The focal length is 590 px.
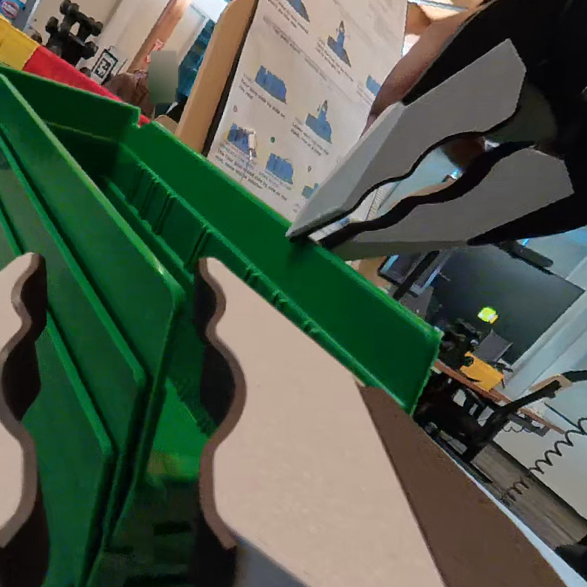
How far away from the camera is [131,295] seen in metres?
0.161

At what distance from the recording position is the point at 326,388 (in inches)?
3.86

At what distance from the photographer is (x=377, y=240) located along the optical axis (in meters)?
0.255

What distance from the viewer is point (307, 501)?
7.7cm

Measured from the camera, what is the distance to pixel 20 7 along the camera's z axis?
209.6cm

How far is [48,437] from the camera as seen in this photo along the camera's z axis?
190mm

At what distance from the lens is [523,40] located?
24.9 cm

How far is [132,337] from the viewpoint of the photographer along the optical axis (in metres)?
0.160
